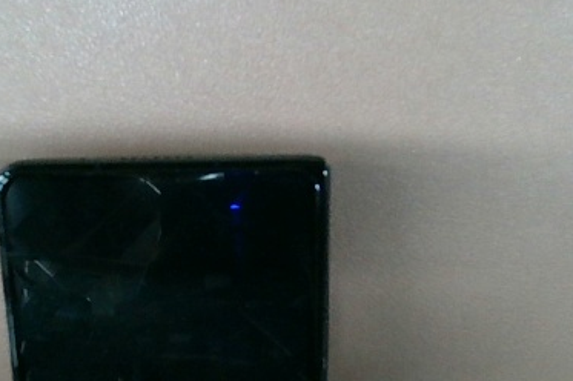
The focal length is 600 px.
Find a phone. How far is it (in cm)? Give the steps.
Location: (166, 278)
Edge pixels: (14, 379), (324, 379)
Span in the image = 324 - 14 = 310 px
Real span ≈ 6.9 cm
Distance = focal length · real span / span in the image = 600 · 6.9 / 310 = 13.4 cm
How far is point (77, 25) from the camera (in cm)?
12.4
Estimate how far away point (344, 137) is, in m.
0.135
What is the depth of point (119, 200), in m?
0.123
